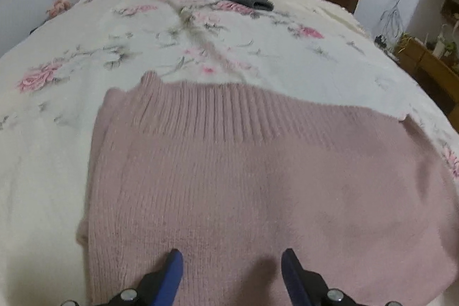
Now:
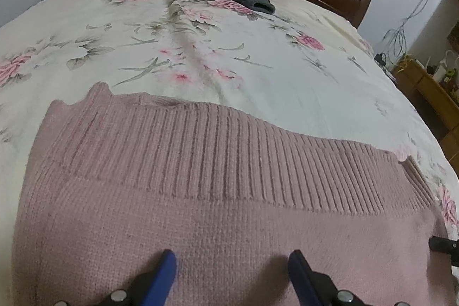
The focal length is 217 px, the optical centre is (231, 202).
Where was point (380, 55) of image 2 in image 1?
[379, 37]
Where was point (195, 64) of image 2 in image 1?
[217, 60]
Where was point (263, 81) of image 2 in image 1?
[276, 68]
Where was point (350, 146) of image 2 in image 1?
[353, 109]
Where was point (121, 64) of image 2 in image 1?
[154, 63]
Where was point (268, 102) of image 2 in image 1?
[283, 84]
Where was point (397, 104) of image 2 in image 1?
[399, 80]
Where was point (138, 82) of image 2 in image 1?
[174, 76]
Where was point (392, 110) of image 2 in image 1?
[393, 85]
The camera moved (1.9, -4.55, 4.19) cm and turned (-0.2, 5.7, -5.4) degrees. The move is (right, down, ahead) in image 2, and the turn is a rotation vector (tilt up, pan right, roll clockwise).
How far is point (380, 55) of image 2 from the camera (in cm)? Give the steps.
Match in image 1: (379, 37)
Lens distortion: too large to triangulate
Depth by eye ≈ 114.5 cm
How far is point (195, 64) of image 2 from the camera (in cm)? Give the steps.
Match in image 1: (217, 60)
Lens distortion: too large to triangulate
Depth by eye ≈ 24.4 cm
